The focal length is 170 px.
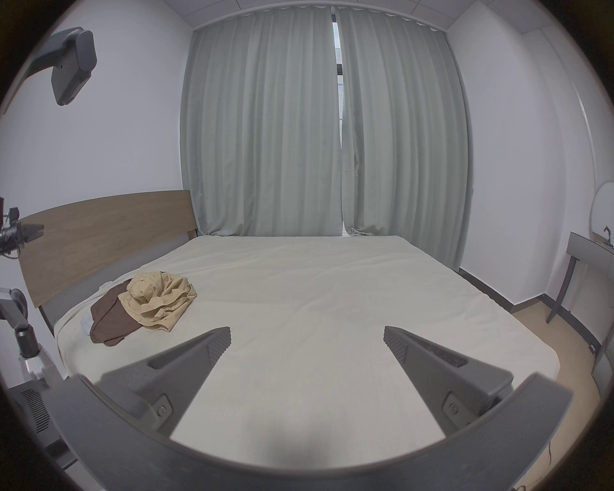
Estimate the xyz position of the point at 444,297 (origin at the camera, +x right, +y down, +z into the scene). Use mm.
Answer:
(544, 203, 523)

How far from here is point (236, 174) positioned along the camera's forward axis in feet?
4.431

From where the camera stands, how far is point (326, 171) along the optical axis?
4.273ft

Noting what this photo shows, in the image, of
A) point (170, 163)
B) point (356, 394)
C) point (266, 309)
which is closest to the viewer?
point (356, 394)

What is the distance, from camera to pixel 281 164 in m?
1.295

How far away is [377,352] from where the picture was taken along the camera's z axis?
13.71 inches

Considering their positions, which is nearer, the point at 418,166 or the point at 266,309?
the point at 266,309

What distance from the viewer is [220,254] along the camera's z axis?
1.033m

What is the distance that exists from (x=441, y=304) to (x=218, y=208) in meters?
1.743

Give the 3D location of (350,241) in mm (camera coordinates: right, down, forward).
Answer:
(351, -39, 1294)

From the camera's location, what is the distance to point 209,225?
1481mm

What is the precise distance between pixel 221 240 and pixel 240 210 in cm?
31.5

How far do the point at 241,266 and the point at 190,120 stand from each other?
1.515 meters

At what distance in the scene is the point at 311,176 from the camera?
1317 millimetres

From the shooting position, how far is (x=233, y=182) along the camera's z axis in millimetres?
1373

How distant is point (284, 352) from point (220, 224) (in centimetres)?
144.0

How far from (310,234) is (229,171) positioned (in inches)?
36.88

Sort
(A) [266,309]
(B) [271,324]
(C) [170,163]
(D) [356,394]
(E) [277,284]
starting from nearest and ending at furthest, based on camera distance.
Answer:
(D) [356,394] < (B) [271,324] < (A) [266,309] < (E) [277,284] < (C) [170,163]

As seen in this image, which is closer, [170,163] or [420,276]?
[420,276]

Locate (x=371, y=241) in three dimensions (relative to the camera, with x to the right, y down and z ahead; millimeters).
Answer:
(515, -37, 1264)

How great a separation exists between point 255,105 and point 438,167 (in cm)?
170.7

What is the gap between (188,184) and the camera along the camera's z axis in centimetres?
133.5

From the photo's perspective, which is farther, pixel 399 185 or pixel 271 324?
pixel 399 185
